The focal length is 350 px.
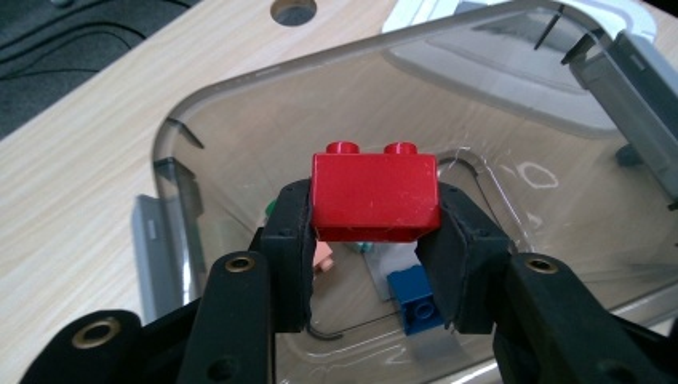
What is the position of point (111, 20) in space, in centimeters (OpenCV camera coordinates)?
(-80.3, -60.8, 121.5)

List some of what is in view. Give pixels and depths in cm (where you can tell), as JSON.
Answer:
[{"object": "pink brick", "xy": [325, 255], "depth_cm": 24.0}, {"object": "red brick", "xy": [376, 196], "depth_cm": 9.3}, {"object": "clear plastic bin", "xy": [242, 135]}]

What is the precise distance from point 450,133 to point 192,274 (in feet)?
0.803

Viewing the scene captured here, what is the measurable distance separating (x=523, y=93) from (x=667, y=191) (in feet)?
0.550

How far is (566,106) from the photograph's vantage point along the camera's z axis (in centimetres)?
30.4

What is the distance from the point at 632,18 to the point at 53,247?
0.572 metres

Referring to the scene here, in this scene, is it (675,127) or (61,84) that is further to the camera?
(61,84)

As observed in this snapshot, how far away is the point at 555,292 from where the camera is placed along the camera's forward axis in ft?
0.202

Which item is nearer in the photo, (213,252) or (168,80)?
(213,252)

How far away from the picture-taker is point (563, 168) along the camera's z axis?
29.4 centimetres

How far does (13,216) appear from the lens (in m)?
0.288

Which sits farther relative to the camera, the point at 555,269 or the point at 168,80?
the point at 168,80

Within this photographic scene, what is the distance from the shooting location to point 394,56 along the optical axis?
18.9 centimetres

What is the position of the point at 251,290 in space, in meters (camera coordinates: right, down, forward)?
(-0.016, 0.018, 0.063)

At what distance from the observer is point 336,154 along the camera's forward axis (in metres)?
0.096

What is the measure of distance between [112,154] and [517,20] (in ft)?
1.080

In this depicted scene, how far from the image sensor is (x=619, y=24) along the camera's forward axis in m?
0.345

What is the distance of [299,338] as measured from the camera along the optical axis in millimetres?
247
